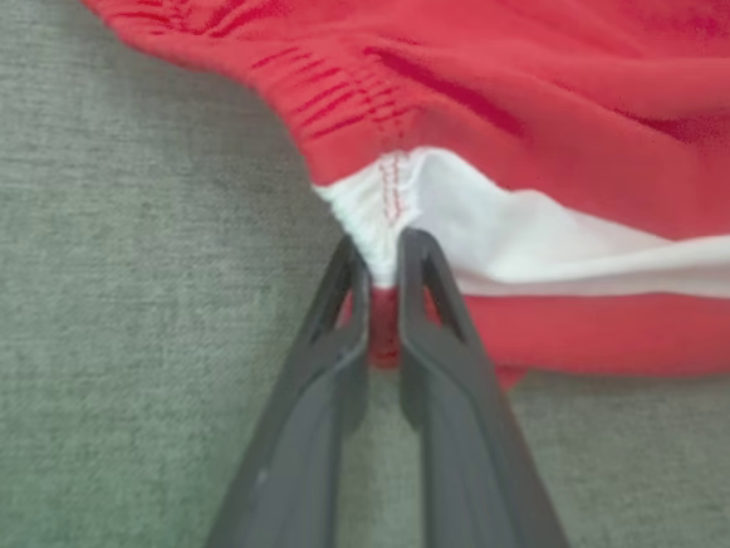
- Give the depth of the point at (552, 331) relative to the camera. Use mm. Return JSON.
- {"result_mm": 127}
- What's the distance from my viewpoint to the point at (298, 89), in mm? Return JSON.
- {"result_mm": 104}
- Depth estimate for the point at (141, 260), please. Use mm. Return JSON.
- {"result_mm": 116}
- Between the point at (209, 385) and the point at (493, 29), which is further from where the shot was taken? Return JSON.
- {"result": "point at (493, 29)"}
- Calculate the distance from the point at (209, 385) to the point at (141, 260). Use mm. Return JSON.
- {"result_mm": 28}
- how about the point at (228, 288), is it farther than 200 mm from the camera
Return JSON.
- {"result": false}
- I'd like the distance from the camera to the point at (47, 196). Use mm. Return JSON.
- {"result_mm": 116}
